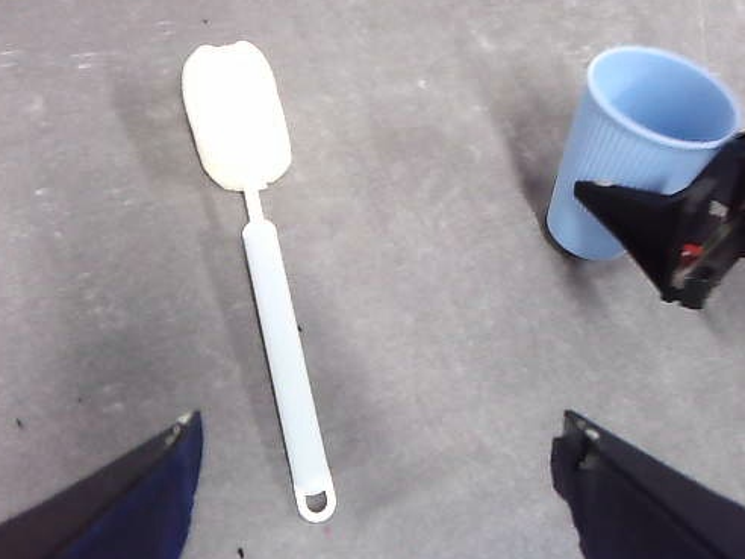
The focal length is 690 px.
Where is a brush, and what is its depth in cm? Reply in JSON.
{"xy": [271, 282], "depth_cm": 37.6}
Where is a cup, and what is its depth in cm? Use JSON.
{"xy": [635, 146], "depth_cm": 36.1}
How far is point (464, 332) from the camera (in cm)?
41.7
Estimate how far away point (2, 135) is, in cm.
41.0
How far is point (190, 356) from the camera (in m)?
0.37
